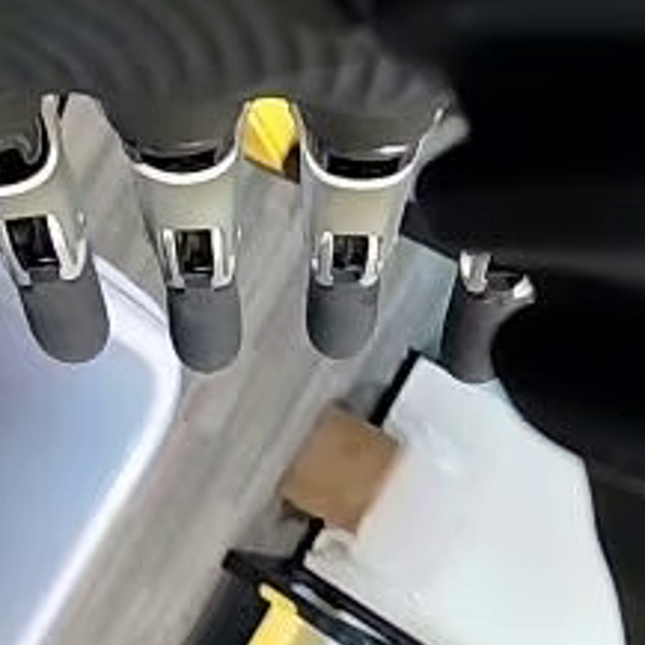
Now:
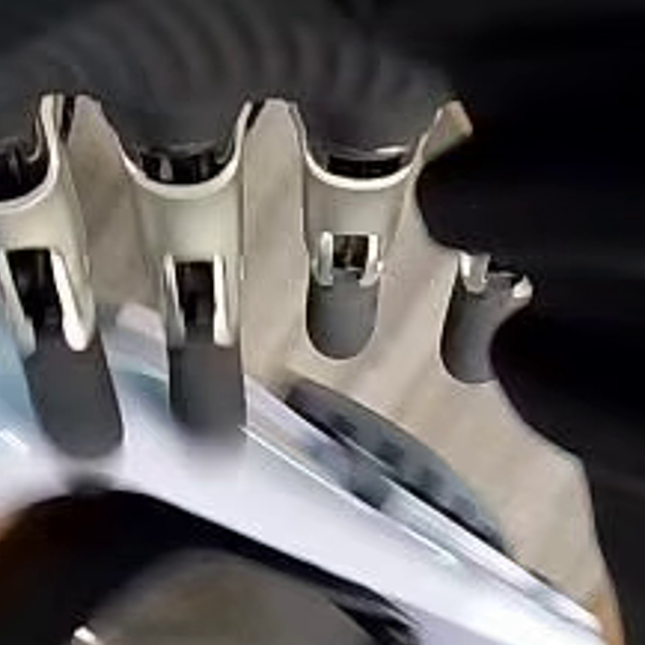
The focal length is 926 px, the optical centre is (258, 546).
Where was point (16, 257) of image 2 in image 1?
on the gripper
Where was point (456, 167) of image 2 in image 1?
on the gripper
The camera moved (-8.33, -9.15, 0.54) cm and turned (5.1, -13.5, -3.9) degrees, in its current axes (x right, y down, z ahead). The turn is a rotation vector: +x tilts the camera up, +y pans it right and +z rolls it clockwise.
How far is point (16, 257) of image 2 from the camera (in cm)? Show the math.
Same point in image 1: it moves with the camera, so can't triangulate
Depth by eye ≈ 11.2 cm
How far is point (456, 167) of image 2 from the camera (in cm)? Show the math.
Same point in image 1: it moves with the camera, so can't triangulate
Depth by eye ≈ 6.5 cm
